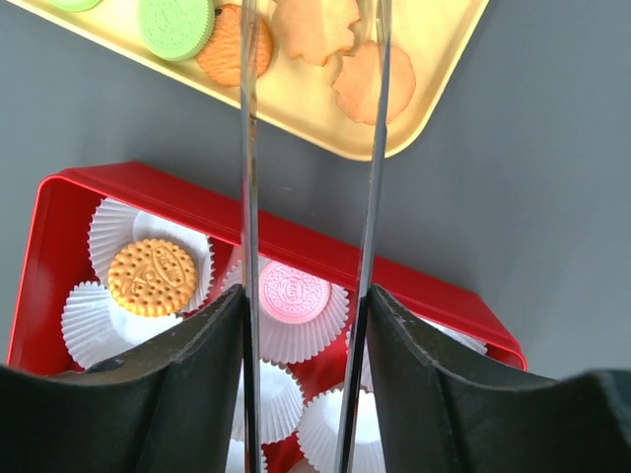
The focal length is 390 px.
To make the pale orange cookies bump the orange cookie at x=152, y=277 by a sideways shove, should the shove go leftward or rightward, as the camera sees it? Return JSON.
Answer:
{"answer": "leftward"}
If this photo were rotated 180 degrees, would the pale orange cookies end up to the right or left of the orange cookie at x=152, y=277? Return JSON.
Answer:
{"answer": "left"}
